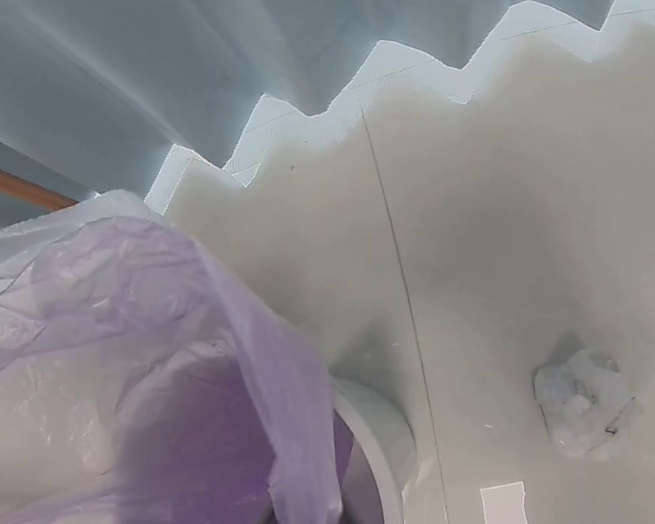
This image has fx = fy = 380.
At what distance from the camera does pixel (497,235) appear?

The depth is 43.3 cm.

i need the depth for pixel (524,338)

It's about 38.8 cm away.

Please tell me whether pixel (219,230) or pixel (501,362) is farther from the camera.

The farther one is pixel (219,230).

What distance is pixel (304,25) from the camera at?

That's 41.7 cm.

What is the distance between the camera and pixel (173,130)?

49.1 cm from the camera.

How much distance separates the camera from pixel (194,93)?

The depth is 48.7 cm.

Give the 3D distance separating pixel (173,130) and pixel (194,93).

Close to 5.7 cm.

